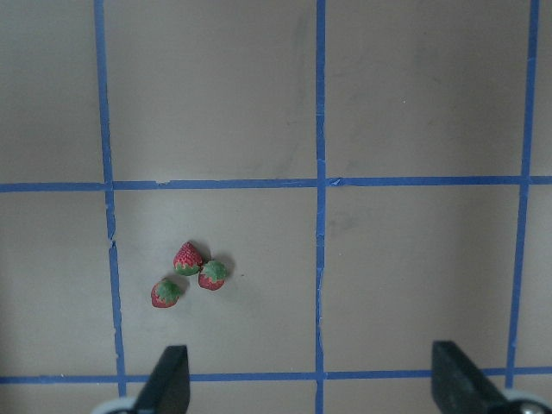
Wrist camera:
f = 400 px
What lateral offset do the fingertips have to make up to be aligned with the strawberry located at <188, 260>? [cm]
left 11.4 centimeters
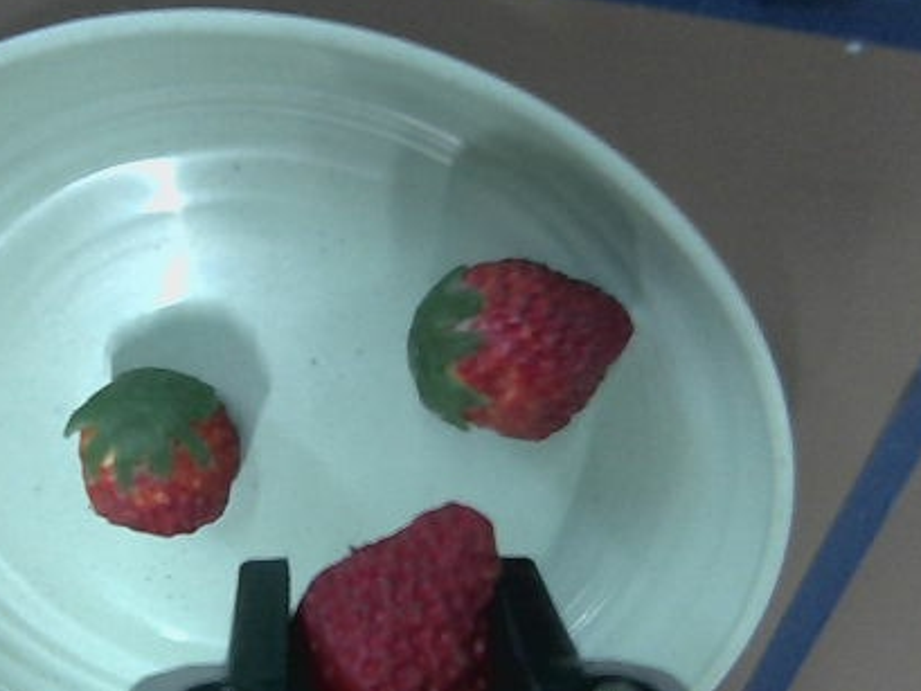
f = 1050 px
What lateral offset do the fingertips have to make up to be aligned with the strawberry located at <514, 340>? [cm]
right 2.0 centimeters
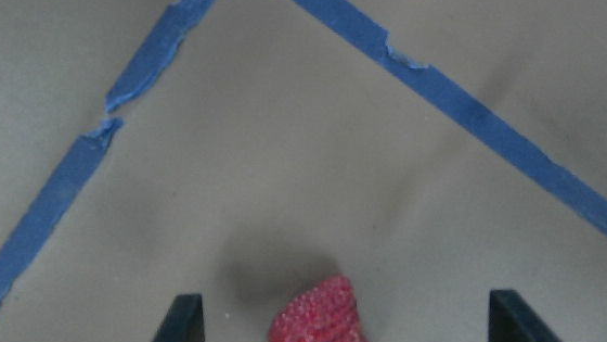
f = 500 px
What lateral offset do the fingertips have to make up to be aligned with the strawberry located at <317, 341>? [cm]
left 0.9 centimeters
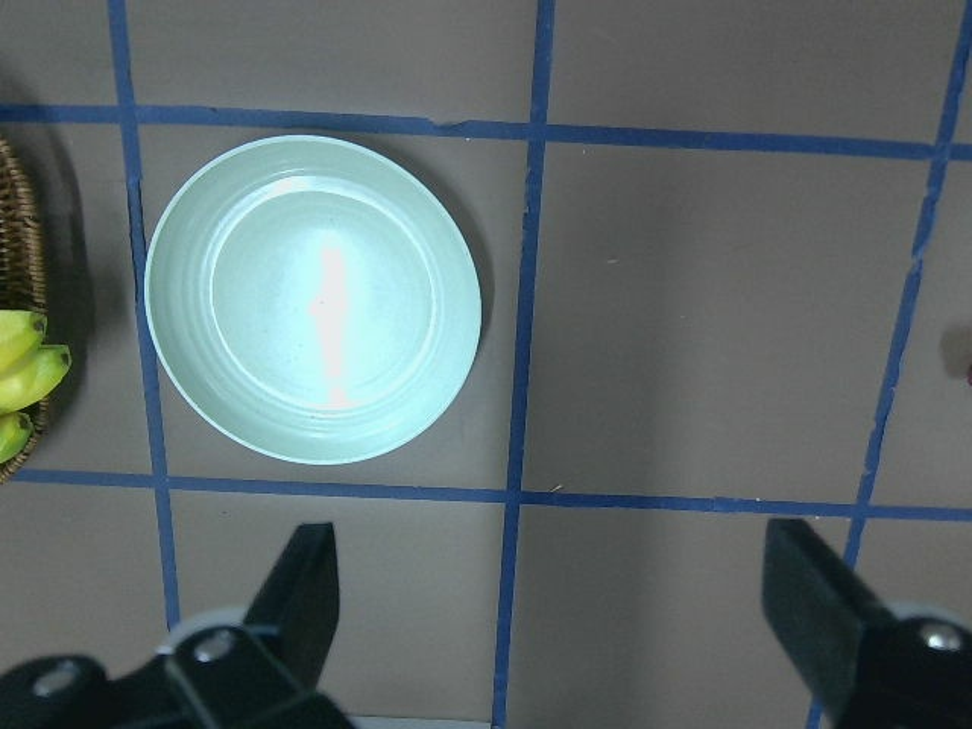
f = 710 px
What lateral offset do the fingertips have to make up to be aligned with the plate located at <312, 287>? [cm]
left 13.3 centimeters
